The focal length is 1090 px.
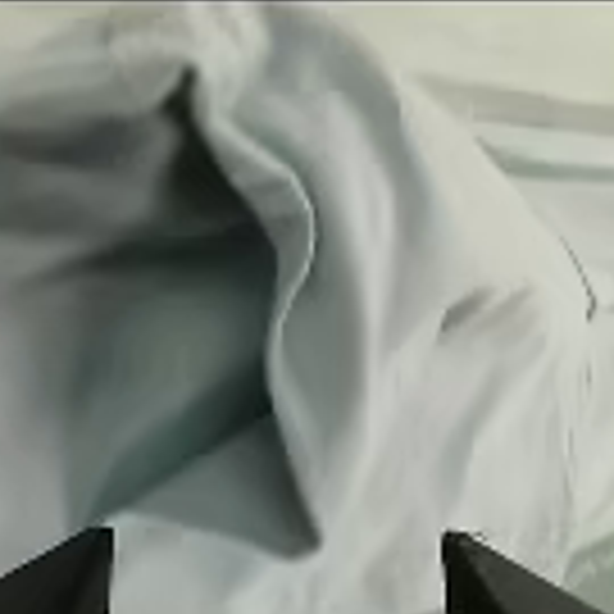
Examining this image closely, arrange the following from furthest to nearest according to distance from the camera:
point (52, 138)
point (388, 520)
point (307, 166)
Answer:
point (388, 520) → point (307, 166) → point (52, 138)

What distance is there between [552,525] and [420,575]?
86mm

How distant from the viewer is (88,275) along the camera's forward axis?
8.25 inches

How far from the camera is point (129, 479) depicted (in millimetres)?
233

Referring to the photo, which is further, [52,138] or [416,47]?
[416,47]

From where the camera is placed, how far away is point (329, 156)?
24.0 cm

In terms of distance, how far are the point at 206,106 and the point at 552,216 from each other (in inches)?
6.15

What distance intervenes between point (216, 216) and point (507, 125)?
0.110m

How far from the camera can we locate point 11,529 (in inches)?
8.33

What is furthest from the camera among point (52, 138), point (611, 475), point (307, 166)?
point (611, 475)

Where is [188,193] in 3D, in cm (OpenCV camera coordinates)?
(-2.4, -2.3, 22.3)

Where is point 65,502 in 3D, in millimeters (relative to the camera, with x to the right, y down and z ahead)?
(-49, 40, 221)

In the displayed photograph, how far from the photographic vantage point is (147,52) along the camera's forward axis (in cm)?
20.6

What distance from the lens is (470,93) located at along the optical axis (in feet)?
0.945

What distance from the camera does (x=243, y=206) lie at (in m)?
0.237

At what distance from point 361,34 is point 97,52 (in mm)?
72

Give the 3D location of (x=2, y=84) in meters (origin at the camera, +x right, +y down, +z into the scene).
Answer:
(-0.051, -0.037, 0.186)

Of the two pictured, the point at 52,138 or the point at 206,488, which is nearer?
the point at 52,138

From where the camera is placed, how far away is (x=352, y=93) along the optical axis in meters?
0.246

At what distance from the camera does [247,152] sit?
0.743ft

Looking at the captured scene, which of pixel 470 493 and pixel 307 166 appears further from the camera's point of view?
pixel 470 493

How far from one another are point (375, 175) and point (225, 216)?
0.127 feet

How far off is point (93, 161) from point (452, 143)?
11.1 centimetres
